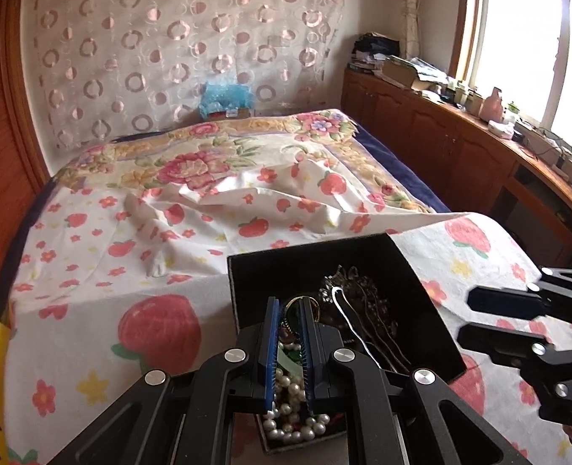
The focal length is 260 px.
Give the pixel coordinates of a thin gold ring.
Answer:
(317,308)

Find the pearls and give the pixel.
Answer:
(297, 436)

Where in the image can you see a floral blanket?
(206, 160)

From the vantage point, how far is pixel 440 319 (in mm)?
141

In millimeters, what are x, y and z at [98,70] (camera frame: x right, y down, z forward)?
(-1255, -1094, 1136)

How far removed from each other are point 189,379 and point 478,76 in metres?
2.16

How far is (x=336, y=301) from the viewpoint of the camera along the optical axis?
184 mm

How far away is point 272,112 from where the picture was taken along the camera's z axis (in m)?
1.85

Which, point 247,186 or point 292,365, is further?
point 247,186

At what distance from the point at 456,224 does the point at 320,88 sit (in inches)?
75.55

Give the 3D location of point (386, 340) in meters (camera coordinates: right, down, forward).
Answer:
(0.078, 0.083, 0.177)

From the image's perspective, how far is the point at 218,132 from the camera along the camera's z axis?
1088 millimetres

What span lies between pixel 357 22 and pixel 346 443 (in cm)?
234.8

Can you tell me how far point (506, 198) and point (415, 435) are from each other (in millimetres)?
1440

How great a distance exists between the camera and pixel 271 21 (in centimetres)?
137.0

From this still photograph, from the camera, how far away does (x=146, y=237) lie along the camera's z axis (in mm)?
583

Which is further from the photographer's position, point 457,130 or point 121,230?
point 457,130

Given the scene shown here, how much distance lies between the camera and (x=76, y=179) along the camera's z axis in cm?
74.6

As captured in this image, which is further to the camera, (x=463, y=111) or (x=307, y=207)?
(x=463, y=111)

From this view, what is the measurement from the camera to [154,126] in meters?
1.60
